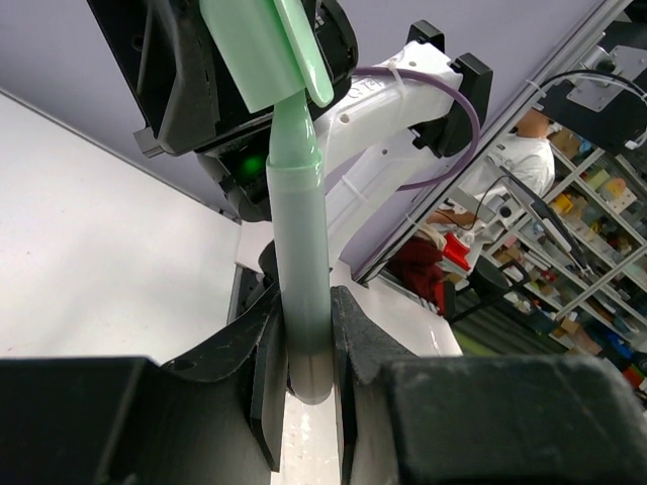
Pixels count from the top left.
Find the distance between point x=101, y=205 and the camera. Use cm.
approximately 55.2 cm
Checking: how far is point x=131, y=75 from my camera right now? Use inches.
approximately 5.9 in
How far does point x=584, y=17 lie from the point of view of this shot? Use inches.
approximately 25.7 in
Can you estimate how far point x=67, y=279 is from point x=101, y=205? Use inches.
approximately 6.2 in
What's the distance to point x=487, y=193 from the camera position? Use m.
approximately 0.880 m
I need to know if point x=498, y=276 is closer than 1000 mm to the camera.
no
